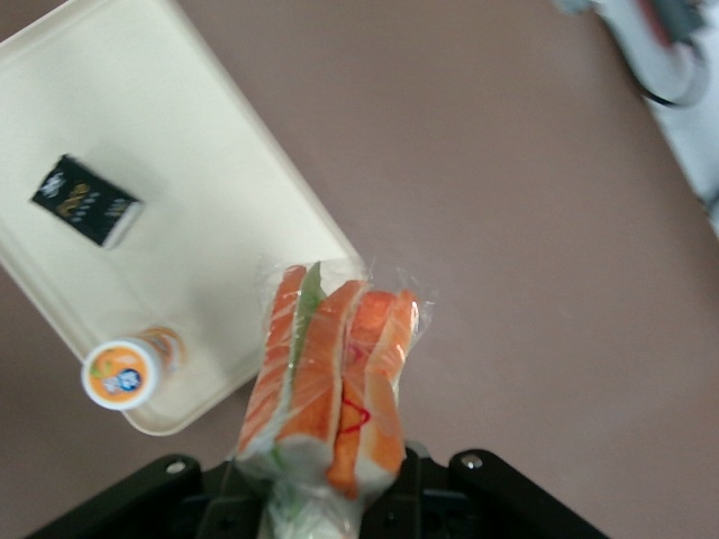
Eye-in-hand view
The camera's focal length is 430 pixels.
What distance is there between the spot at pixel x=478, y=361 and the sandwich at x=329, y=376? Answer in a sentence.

The 3D distance between the spot at pixel x=478, y=361 and the sandwich at x=329, y=376 comes to 36.7 centimeters.

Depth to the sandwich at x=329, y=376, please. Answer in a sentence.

The distance between the lens and the sandwich at x=329, y=376 is 11.2 centimeters.

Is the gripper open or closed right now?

Closed around an item

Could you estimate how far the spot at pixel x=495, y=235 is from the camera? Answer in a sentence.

From the viewpoint of this photo, the spot at pixel x=495, y=235 is 45.0 centimeters away.

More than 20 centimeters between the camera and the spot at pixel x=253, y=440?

No

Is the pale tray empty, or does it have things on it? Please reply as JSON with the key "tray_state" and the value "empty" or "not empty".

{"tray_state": "not empty"}

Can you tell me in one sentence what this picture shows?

A black gripper holds a clear-wrapped bundle of orange and white pieces over a brown surface, next to a cream tray with a dark packet and a small white-capped container on it.

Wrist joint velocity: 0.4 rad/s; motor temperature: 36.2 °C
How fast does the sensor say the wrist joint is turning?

The wrist joint velocity reads 0.4 rad/s.

